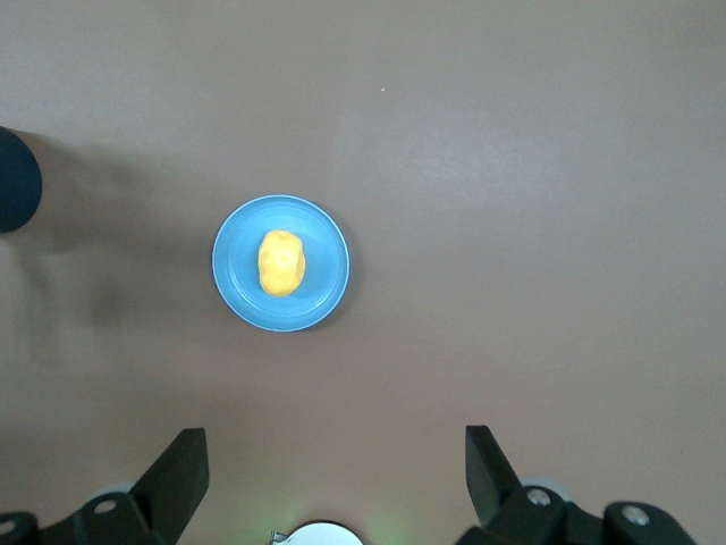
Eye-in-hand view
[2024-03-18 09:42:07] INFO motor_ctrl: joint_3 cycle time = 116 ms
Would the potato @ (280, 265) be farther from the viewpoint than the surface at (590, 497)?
no
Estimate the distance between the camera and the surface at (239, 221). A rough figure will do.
I'd say 25 inches.
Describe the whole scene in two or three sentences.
A blue plate holding a yellow, lumpy oval item sits on a plain greyish-beige surface. Black gripper parts reach in from the bottom corners, with part of a white round object between them at the bottom edge. A dark blue rounded object is partly visible at the left edge, and soft shadows fall beside it.
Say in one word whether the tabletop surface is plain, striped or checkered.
Plain
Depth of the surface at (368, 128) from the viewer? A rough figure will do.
The camera is 24 inches from the surface at (368, 128).
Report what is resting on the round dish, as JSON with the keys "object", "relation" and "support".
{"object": "yellow lumpy oval item", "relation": "on", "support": "blue plate"}
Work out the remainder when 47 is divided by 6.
The remainder is 5.
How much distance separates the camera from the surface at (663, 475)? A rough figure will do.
The depth is 27 inches.
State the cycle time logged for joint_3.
The logged cycle time for joint_3 is 116 ms.
